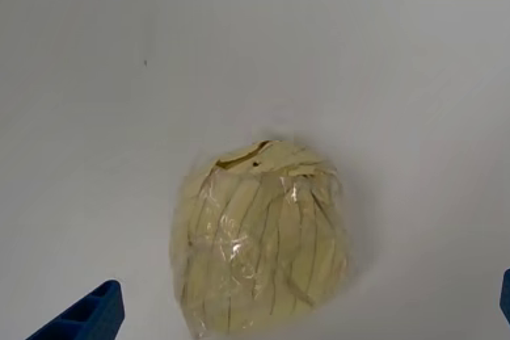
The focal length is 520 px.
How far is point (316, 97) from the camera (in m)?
0.227
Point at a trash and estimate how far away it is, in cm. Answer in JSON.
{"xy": [262, 235], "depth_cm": 15.3}
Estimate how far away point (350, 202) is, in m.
0.217
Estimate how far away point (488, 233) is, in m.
0.218
